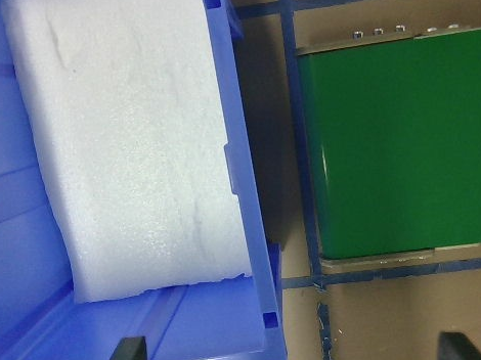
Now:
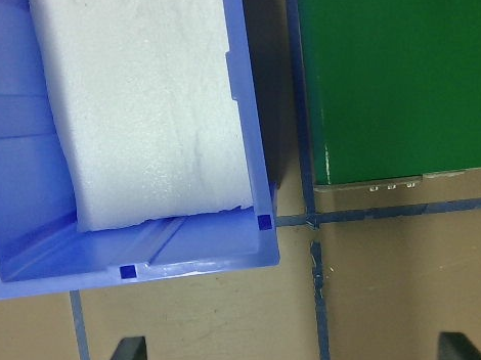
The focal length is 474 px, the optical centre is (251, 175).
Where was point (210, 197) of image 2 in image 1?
[211, 266]
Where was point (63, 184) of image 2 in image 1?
[58, 256]
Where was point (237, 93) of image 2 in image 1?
[238, 187]
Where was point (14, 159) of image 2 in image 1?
[4, 244]
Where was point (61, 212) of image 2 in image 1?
[57, 285]
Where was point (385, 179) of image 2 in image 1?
[393, 253]
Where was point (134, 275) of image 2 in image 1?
out of view
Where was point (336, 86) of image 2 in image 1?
[341, 159]
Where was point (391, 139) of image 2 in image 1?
[401, 213]
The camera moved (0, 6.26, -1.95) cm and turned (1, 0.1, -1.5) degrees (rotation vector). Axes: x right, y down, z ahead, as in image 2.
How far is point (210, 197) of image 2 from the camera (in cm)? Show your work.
In image 1: (211, 266)
Lens distortion: small
Corrected for the turn = (211, 266) rotated by (-1, -0.1, 1.5) degrees = (208, 274)
Disparity in y = 274 - 197 = 77 px
Pixels from centre = 274 - 175 = 99 px
Depth = (focal length * move down - pixels from centre * move ahead) / disparity = (474 * 6.26 - 99 * (-1.95)) / 77 = (2967.24 - (-193.05)) / 77 = 3160.29 / 77 = 41.0 cm
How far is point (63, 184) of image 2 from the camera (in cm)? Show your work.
In image 1: (58, 256)
Lens distortion: small
Corrected for the turn = (58, 256) rotated by (-1, -0.1, 1.5) degrees = (54, 259)
Disparity in y = 259 - 184 = 75 px
Pixels from centre = 259 - 175 = 84 px
Depth = (focal length * move down - pixels from centre * move ahead) / disparity = (474 * 6.26 - 84 * (-1.95)) / 75 = (2967.24 - (-163.8)) / 75 = 3131.04 / 75 = 41.7 cm
